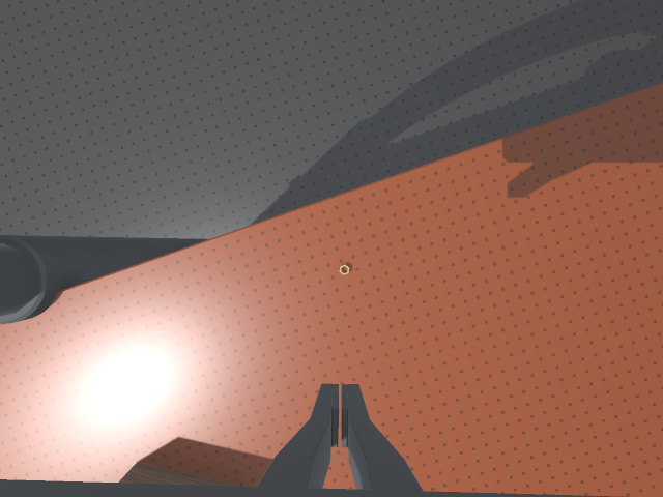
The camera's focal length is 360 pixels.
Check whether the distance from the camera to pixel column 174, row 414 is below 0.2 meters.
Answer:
No.
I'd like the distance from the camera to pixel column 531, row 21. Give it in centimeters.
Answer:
118.4 centimeters.
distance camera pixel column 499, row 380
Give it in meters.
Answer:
0.371 meters, roughly.
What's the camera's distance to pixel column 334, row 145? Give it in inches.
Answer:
That's 47.5 inches.
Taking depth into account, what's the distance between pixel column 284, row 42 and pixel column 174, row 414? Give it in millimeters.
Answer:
Best guess: 1193 millimeters.
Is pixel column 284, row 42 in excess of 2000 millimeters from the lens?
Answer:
No.
